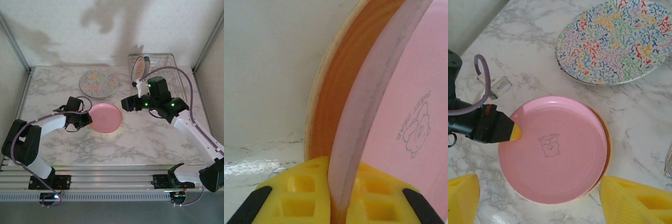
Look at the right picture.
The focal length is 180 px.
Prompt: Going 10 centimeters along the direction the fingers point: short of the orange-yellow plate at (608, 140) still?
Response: Yes.

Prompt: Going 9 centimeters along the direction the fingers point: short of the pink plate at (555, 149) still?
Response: Yes.

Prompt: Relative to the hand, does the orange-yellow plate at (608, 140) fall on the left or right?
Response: Right.

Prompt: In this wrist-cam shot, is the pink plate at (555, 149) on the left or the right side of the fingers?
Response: Right.

